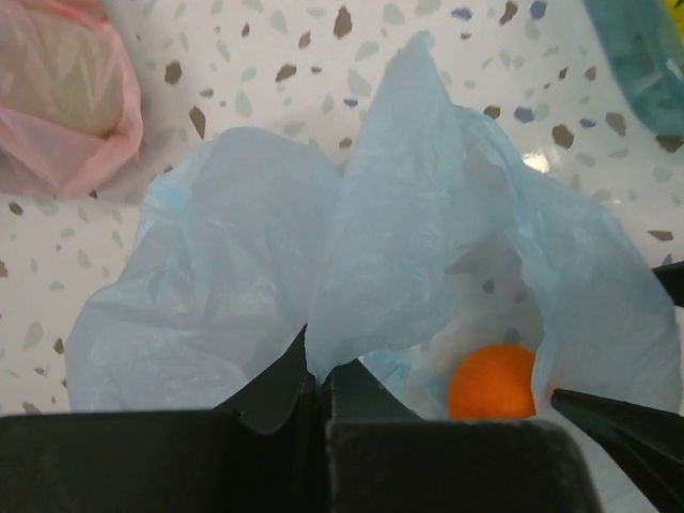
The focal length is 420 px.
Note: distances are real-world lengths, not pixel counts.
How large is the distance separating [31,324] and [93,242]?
0.084 m

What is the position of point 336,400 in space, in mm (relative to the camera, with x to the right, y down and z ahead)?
(-2, 26, 78)

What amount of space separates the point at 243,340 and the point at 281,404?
134 millimetres

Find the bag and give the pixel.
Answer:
(406, 214)

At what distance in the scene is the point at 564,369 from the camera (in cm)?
22.6

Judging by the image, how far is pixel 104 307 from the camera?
201 mm

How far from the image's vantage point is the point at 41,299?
33.1cm

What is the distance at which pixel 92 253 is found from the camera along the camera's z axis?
33.0 cm

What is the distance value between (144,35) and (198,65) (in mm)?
52

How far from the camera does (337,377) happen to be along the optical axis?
0.301 feet

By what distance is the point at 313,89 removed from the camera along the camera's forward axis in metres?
0.321

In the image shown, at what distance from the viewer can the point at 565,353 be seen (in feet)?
0.749

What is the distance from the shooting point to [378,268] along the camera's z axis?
5.27 inches

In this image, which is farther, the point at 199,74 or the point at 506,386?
the point at 199,74

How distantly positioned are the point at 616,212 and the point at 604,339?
4.92 inches

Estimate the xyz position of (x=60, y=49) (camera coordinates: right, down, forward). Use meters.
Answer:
(-0.173, -0.126, 0.247)

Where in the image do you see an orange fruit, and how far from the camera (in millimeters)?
[492,383], 247 millimeters

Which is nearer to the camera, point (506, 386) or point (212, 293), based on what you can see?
point (212, 293)

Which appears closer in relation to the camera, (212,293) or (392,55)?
(212,293)
